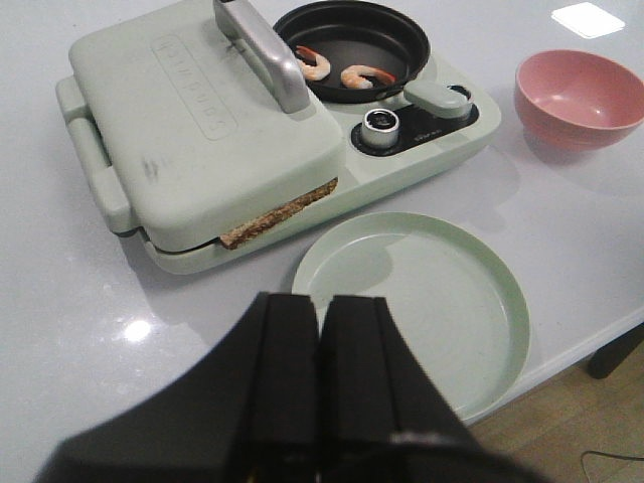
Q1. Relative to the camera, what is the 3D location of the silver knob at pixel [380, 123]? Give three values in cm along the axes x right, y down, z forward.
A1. (5.1, -8.4, 43.3)

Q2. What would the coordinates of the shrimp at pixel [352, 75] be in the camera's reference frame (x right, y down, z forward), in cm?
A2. (3.0, -14.5, 49.9)

